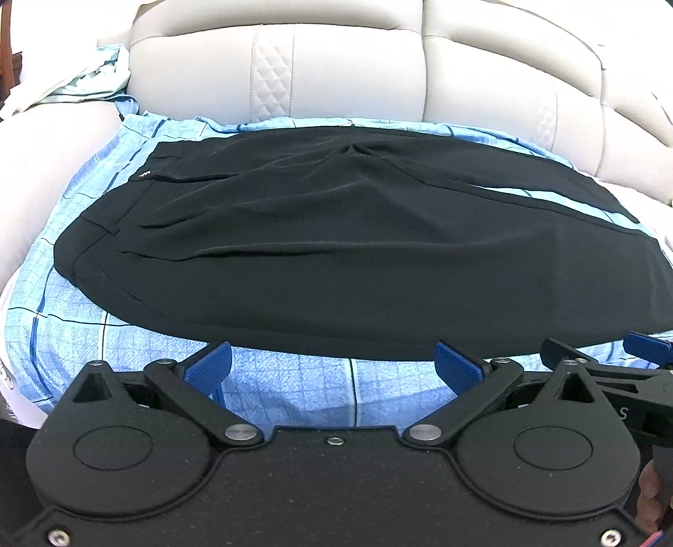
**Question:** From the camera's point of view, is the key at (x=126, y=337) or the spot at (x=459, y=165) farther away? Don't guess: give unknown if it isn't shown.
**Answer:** unknown

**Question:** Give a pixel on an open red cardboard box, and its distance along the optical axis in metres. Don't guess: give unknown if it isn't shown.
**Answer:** unknown

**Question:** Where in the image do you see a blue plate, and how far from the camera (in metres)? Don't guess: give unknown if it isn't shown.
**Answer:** unknown

**Question:** What's the z-distance of the blue checked sheet at (x=126, y=345) from the camera, in metres? Don't guess: give unknown if it isn't shown.
**Answer:** 0.211

